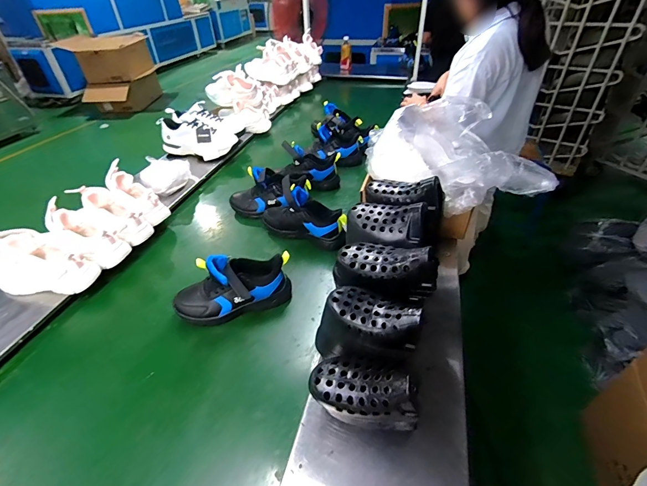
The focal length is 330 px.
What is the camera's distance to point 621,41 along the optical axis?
170.0 centimetres

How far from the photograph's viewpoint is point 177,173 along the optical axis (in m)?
1.022

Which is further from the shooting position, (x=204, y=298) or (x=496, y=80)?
(x=496, y=80)

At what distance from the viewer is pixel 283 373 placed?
0.598 m

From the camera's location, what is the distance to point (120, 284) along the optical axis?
81.0cm

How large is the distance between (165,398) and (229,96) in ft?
4.024

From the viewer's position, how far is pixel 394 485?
429 mm

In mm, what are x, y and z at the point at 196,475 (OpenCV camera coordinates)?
(-185, 338, 478)

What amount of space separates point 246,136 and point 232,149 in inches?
7.48

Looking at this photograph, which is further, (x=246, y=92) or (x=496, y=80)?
(x=246, y=92)

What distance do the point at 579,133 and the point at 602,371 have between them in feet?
5.202

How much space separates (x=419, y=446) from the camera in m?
0.459

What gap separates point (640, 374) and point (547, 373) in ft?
1.656

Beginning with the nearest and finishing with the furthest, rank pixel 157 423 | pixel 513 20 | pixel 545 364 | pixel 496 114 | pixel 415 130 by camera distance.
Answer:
pixel 157 423 < pixel 415 130 < pixel 513 20 < pixel 496 114 < pixel 545 364

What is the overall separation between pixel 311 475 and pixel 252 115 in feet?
4.318

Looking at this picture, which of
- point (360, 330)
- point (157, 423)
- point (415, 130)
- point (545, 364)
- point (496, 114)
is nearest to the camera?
point (360, 330)

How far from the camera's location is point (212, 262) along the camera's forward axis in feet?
2.088

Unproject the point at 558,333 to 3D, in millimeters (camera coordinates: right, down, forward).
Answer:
(1025, 396, 1432)

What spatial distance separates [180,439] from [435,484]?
0.381 m

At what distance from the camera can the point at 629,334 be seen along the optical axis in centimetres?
115.1

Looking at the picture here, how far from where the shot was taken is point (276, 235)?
35.83 inches

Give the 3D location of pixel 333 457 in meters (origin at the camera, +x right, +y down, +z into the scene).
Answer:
(0.014, 0.298, 0.457)

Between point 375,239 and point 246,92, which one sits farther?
point 246,92
